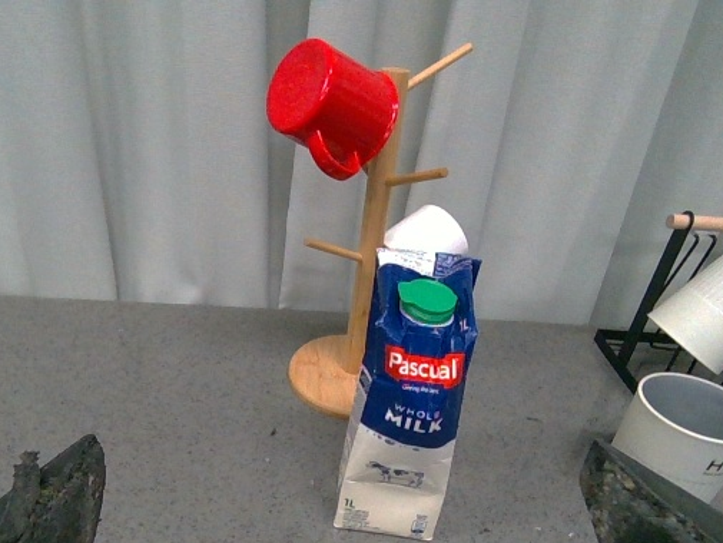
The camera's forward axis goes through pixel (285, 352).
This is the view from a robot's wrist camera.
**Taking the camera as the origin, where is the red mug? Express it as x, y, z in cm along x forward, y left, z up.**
(37.8, -3.3, 16.4)

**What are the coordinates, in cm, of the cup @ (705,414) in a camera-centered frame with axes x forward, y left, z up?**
(45.3, -33.5, -4.9)

